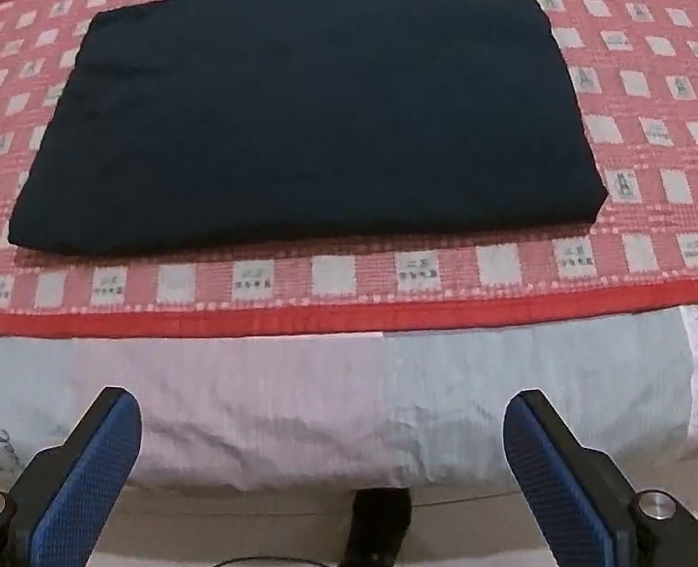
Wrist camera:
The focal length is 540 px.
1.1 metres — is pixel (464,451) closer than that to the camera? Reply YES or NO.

YES

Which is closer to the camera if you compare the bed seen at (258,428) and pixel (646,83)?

Pretty sure it's the bed seen at (258,428).

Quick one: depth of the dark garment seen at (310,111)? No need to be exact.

57 centimetres or so.

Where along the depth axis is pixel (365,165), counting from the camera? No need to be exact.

Around 53 centimetres.

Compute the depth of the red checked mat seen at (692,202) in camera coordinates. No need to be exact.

The camera is 53 centimetres from the red checked mat seen at (692,202).

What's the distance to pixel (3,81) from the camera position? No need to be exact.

I'd say 68 centimetres.

